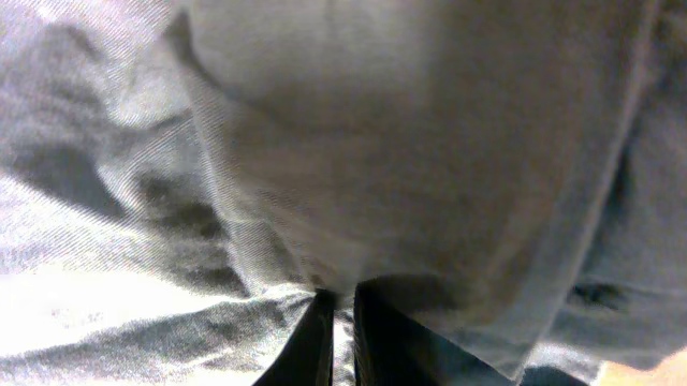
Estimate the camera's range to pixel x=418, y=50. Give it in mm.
Looks like 72 mm.
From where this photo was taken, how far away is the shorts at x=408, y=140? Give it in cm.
Depth: 8.1 cm.
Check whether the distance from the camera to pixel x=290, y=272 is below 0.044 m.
No
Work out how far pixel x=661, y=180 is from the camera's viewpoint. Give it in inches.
It's about 3.2 in away.
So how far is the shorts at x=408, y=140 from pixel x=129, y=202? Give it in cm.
Looks like 7.1 cm.
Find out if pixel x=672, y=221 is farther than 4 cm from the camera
Yes
